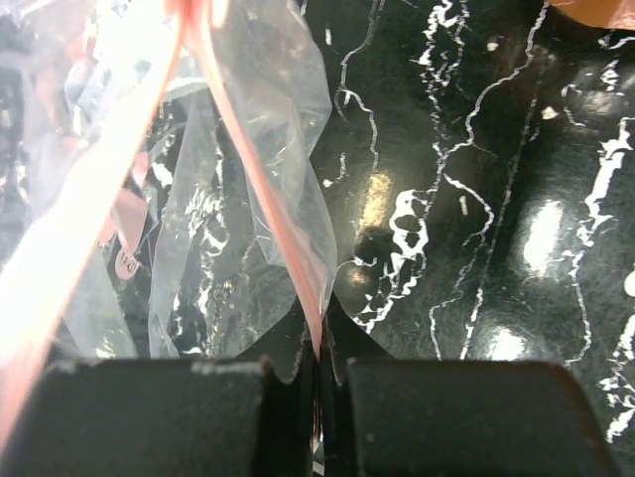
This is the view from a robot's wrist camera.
(1) Guess how far the spot at x=620, y=352 is from the lens. (in inches) Just the number.
Solution: 8.2
(2) What depth would a depth sensor at the camera report for the spot at x=478, y=115 in inches? Just the number.
Solution: 8.8
(3) Find the distance between the spot at x=478, y=115 and the spot at x=559, y=246. (in inches) Just the number.
Solution: 3.4
(4) What's the camera depth reading for the spot at x=511, y=180 in inches? Just the number.
Solution: 8.7
(5) What's the straight distance from the spot at x=511, y=180 over to the spot at x=616, y=92 in inches? Just the number.
Solution: 2.5
(6) Kindly provide the distance between the spot at x=520, y=34 and the spot at x=432, y=323. (in inches) Just the number.
Solution: 6.9
(7) Can you see whether the spot at x=520, y=34 or the spot at x=432, y=323 is farther from the camera?
Solution: spot at x=432, y=323
